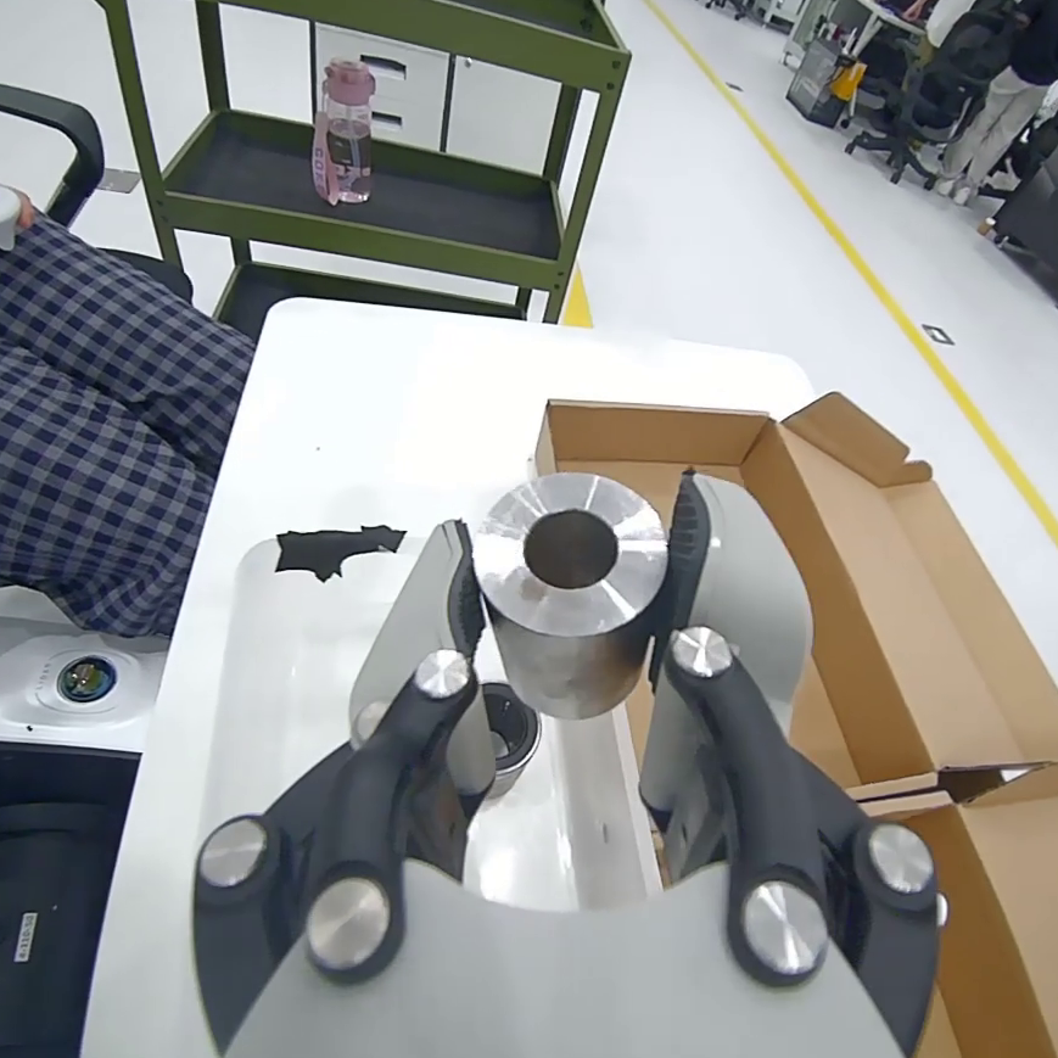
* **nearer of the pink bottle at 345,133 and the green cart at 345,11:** the green cart
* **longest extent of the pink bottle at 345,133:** 221 millimetres
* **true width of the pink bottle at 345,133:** 93 millimetres
